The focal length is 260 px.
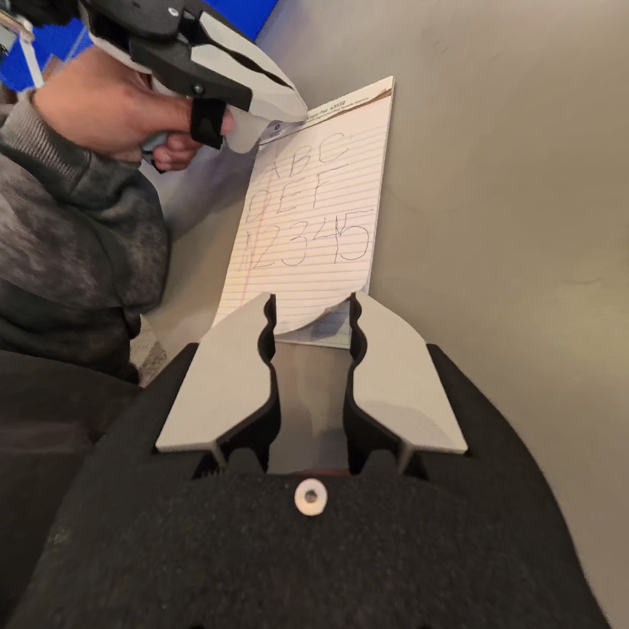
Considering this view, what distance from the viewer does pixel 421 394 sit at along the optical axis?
7.4 cm

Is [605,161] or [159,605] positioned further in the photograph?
[605,161]

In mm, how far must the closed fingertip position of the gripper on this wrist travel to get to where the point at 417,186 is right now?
98

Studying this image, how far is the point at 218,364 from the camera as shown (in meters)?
0.08

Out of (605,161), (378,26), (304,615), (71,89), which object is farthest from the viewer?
(378,26)

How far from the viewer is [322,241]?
0.19m

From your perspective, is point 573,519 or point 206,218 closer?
point 573,519

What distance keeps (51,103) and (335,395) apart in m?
0.27

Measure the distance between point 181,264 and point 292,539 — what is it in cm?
28.3

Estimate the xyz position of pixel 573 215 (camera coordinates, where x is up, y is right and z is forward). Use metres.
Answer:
(0.046, 0.119, 0.122)

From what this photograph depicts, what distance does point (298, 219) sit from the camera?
20.8cm

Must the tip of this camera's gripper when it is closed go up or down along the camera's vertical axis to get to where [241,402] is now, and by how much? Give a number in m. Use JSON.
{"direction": "down", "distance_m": 0.034}

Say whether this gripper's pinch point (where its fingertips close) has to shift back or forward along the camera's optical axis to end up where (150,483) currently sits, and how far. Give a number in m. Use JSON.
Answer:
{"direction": "back", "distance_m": 0.089}

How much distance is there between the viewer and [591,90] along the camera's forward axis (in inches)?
5.20

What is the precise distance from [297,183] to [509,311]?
179mm

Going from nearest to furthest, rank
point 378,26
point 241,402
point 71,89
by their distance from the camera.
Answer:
point 241,402
point 71,89
point 378,26

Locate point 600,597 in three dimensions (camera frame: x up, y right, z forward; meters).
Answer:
(-0.095, 0.096, 0.088)

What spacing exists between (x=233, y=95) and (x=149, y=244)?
0.533 feet

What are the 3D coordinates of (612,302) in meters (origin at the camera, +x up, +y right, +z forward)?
(0.005, 0.121, 0.107)

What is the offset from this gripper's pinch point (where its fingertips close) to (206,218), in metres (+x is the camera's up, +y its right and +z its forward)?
(0.091, -0.112, 0.132)

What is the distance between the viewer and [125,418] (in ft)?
0.22

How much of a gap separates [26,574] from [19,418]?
123 mm

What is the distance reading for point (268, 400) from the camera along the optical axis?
72 millimetres

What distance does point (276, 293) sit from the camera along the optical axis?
0.650 ft

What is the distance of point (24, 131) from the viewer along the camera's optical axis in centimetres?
18.3

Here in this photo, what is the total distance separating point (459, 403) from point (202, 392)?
0.07 metres

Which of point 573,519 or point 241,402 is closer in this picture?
point 241,402
